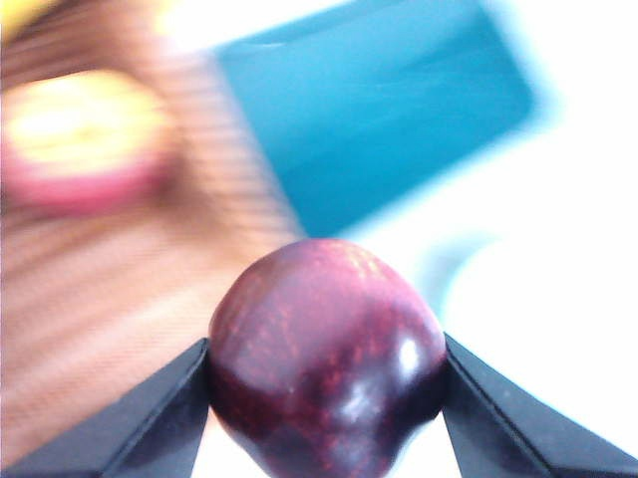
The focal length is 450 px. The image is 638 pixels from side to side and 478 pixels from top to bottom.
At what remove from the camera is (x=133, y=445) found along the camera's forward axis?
7.9cm

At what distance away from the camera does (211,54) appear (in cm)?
30.8

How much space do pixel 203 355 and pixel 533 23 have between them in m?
0.41

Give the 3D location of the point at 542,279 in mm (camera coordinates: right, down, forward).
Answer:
(169, 31, 356)

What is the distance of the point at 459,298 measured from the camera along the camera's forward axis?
1.095 ft

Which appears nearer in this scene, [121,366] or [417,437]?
[417,437]

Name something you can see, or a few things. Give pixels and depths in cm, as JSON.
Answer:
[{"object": "plum", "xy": [329, 359], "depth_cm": 10.1}]

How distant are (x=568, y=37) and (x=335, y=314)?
409mm

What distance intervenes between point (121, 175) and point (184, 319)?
0.10m

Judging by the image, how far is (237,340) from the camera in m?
0.11

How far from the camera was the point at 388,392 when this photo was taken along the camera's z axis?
0.10 m

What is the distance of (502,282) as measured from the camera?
346 millimetres

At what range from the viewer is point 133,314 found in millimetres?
266

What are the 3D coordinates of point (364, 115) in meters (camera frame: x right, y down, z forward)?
(0.028, -0.092, 0.334)

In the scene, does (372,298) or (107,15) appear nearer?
(372,298)

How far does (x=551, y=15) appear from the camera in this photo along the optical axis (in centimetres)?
39.7

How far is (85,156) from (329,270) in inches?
5.91

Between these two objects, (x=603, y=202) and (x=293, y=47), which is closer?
(x=293, y=47)
